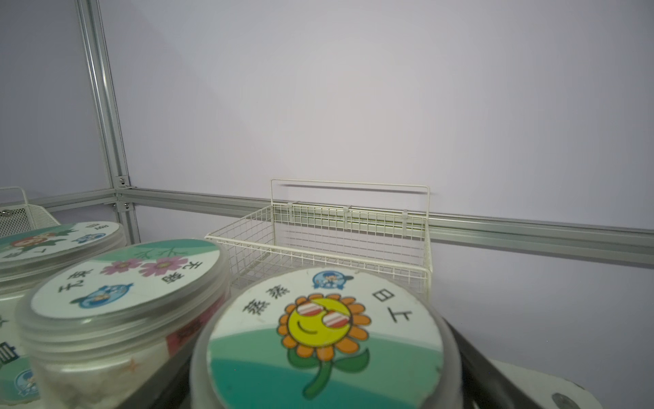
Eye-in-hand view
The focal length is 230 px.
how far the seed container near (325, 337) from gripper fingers 2.7 cm
